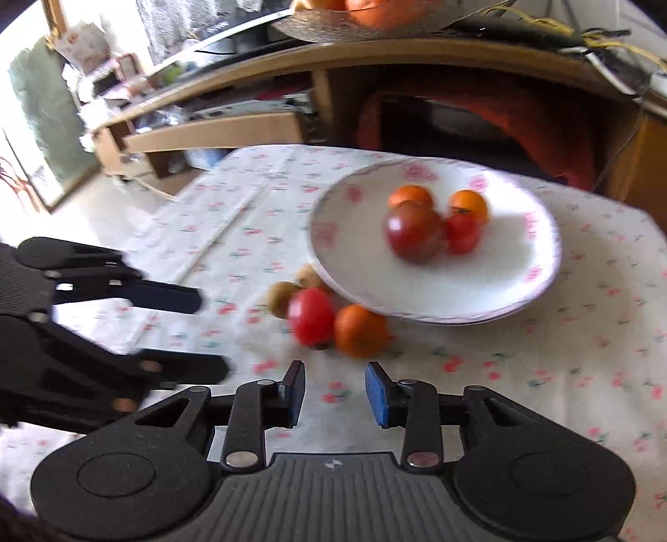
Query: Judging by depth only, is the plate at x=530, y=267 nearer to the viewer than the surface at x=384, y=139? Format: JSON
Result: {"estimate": true}
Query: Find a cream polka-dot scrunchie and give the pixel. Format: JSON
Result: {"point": null}
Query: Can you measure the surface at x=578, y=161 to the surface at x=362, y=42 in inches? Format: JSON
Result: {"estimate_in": 13.1}
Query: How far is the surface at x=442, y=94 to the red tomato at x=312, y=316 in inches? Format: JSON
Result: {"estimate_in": 14.0}
